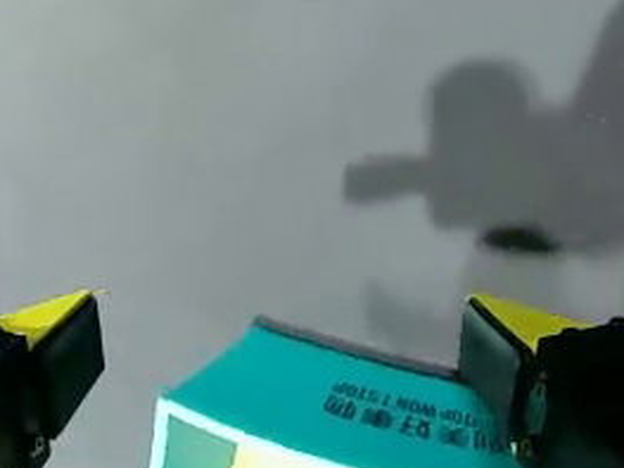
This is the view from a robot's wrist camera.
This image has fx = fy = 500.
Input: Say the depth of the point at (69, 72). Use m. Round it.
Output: 0.42
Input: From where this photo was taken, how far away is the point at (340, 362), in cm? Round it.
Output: 36
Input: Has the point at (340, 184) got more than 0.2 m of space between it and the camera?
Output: Yes.
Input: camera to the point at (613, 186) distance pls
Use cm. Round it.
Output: 31
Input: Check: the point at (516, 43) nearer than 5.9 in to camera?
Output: No.
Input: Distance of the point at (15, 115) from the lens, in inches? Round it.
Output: 18
